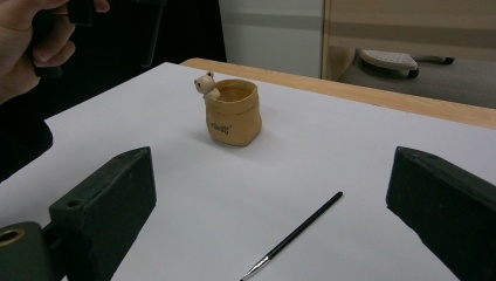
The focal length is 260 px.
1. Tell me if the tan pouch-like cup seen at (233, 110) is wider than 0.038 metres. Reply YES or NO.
YES
